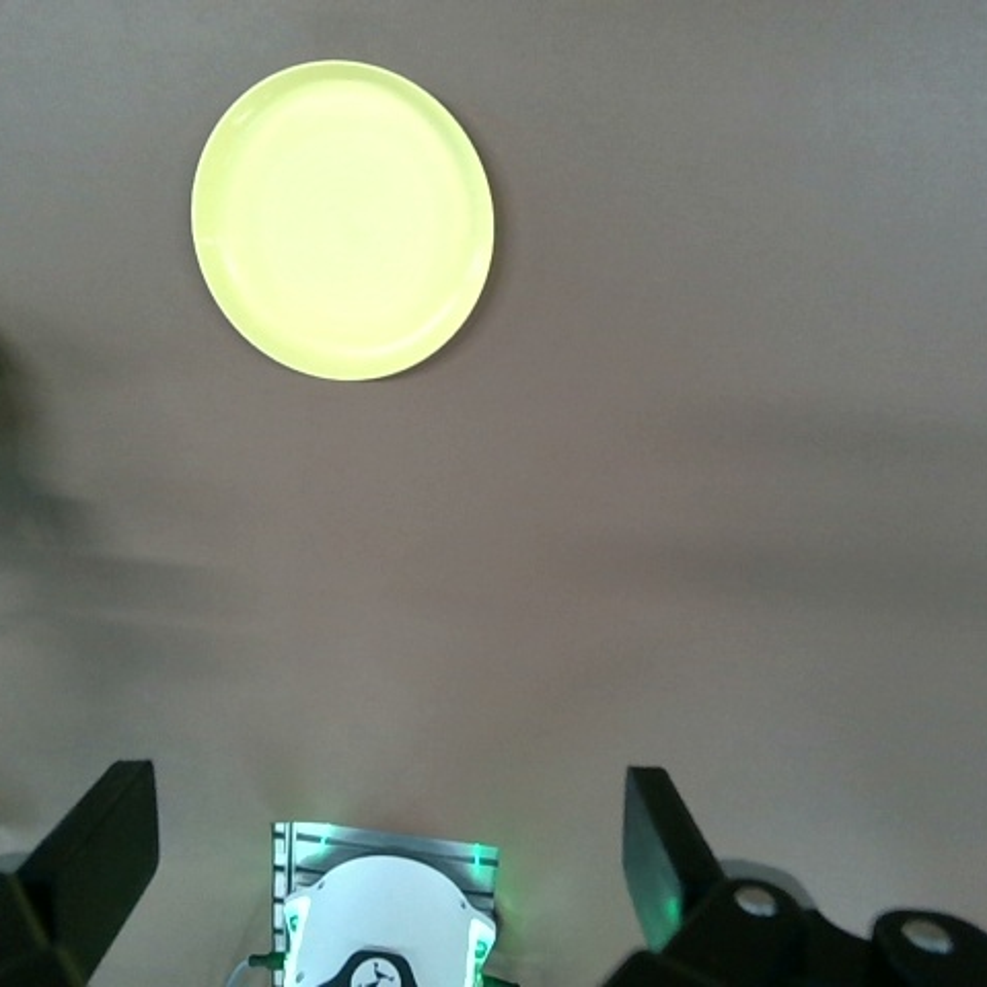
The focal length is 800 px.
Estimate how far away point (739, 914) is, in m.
0.102
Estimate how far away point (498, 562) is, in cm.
57.2
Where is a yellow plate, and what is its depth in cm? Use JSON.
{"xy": [338, 200], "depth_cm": 48.7}
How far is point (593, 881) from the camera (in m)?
0.671
